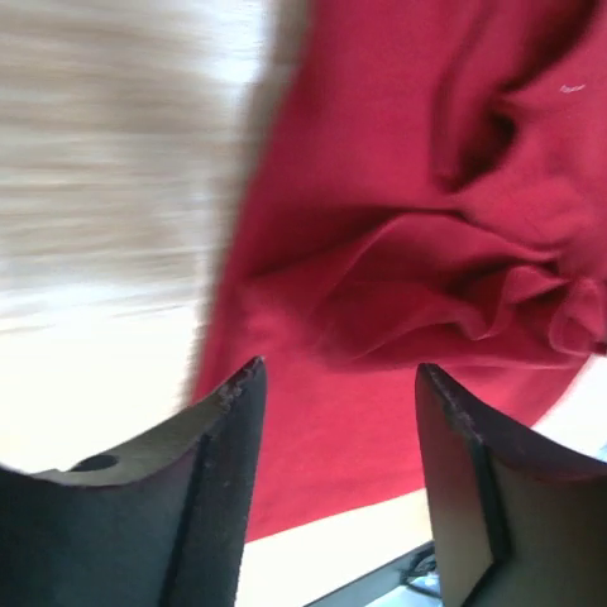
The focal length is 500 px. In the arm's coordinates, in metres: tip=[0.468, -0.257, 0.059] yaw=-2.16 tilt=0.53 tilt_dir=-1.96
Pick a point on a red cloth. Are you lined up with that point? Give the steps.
Red cloth: at (476, 163)
Going straight down, the gripper lands at: (307, 315)
Offset right in the image ≈ 0.070 m
Offset up in the image ≈ 0.034 m
Image right, in the arm's axes = (cos(yaw), sin(yaw)) = (cos(-2.16), sin(-2.16)) = (-0.556, -0.831)
Image up, in the arm's axes = (-sin(yaw), cos(yaw)) = (0.831, -0.556)
Move = offset right × image right + offset up × image up = 0.070 × (-0.556, -0.831) + 0.034 × (0.831, -0.556) = (-0.011, -0.077) m
Target = tip + move = (0.468, -0.257) + (-0.011, -0.077) = (0.457, -0.334) m
Distance to move = √((-0.011)² + (-0.077)²) = 0.078 m
Lined up (within 0.02 m)? 0.078 ≥ 0.02, so no
